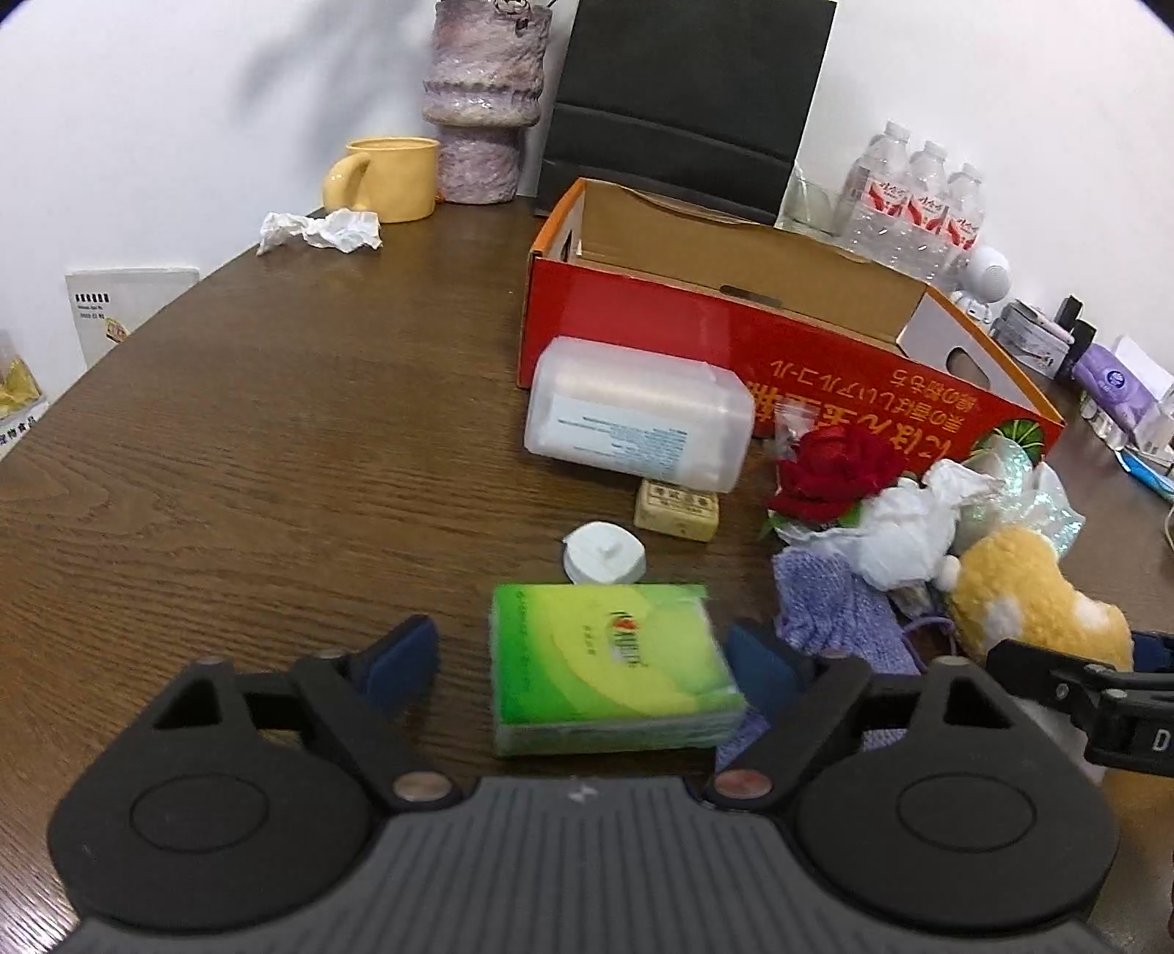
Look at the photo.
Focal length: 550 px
In image coordinates, must the purple pouch move up or down to reach the vase?
Answer: up
From the camera's point of view, does the green tissue pack need to move closer or farther to get to the vase?
Answer: farther
Which way must the purple pouch move to be centred horizontally in the photo, right or left?
Answer: left
is the small yellow box @ (677, 508) narrow enough for a gripper opening of 40 millimetres?
Answer: yes
Would carrying the vase to the white cap @ (604, 552) move it farther from the camera or closer to the camera?
Answer: closer
To put the open red cardboard box @ (822, 368) where the green tissue pack is, should it go right or left in the photo?
Answer: left
Going by the image alone, is the vase on the right or the left of the open red cardboard box @ (822, 368)?
Answer: left
